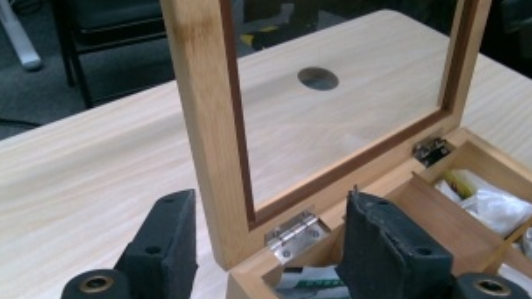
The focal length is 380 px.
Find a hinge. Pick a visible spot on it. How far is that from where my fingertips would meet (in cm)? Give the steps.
Where the fingertips would meet: pixel (272, 228), depth ≈ 11.4 cm
Hinge: pixel (303, 231), depth ≈ 22.2 cm
Ahead = object depth - fingertip depth = 22.2 - 11.4 = 10.8 cm
Right of the fingertips ≈ 2.8 cm
Down from the fingertips ≈ 0.9 cm
Distance = sqrt(ahead^2 + right^2 + down^2) = sqrt(10.8^2 + 2.8^2 + 0.9^2) = 11.2 cm
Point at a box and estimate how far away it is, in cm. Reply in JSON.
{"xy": [385, 70], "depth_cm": 22.8}
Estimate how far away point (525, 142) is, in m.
0.41
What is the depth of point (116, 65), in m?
1.50
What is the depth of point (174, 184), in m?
0.34
